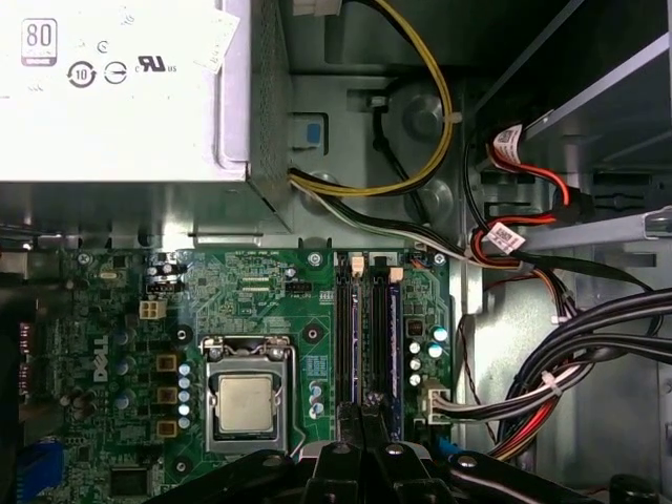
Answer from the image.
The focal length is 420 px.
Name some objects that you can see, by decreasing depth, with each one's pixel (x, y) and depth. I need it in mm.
1. black cable bundle: [339, 206], 236 mm
2. silver CPU processor: [249, 380], 233 mm
3. green motherboard: [168, 370], 233 mm
4. black cable bundle: [575, 341], 188 mm
5. silver power supply unit: [119, 118], 101 mm

